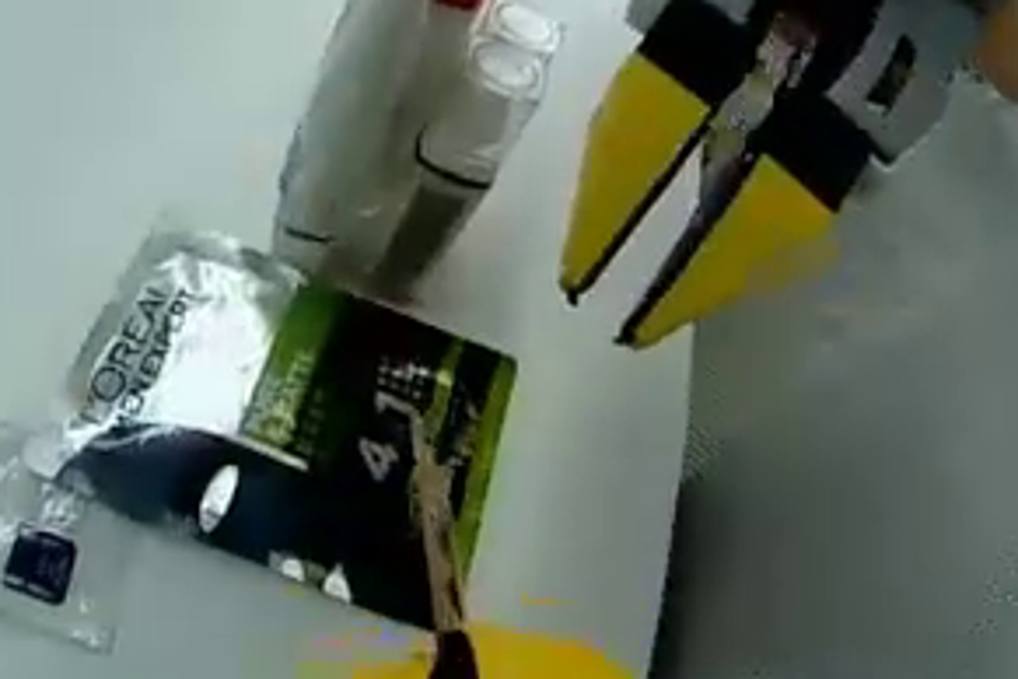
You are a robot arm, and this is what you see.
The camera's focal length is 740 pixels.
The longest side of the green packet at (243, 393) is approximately 15.7 cm.
